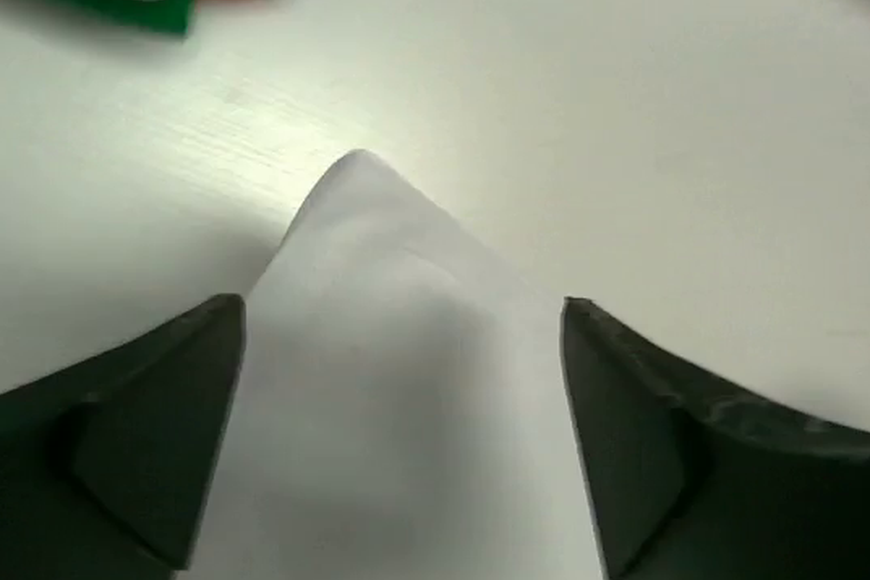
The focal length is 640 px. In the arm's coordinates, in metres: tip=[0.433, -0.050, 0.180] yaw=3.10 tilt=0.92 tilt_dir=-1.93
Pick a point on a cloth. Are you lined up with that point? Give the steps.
Cloth: at (166, 15)
Where the gripper would land if lowered vertically: (284, 264)
Error right in the picture ≈ -0.050 m
Error up in the picture ≈ 0.106 m
Picture right, in the arm's axes = (cos(yaw), sin(yaw)) = (cos(3.10), sin(3.10)) = (-0.999, 0.042)
Picture up, in the arm's axes = (-sin(yaw), cos(yaw)) = (-0.042, -0.999)
Move = error right × picture right + error up × picture up = -0.050 × (-0.999, 0.042) + 0.106 × (-0.042, -0.999) = (0.045, -0.108) m
New position = tip + move = (0.433, -0.050) + (0.045, -0.108) = (0.478, -0.158) m
Length of the move = √(0.045² + (-0.108)²) = 0.117 m
Lined up (within 0.02 m)? 0.117 ≥ 0.02, so no
